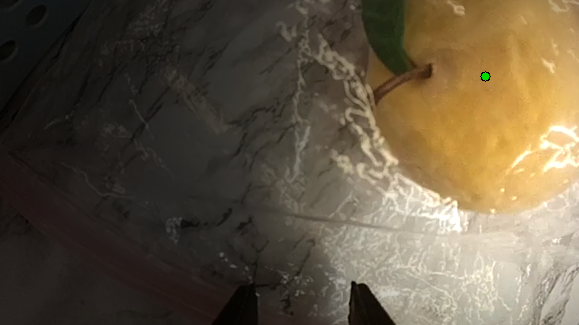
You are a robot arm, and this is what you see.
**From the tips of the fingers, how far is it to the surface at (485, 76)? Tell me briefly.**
Something like 8.2 cm.

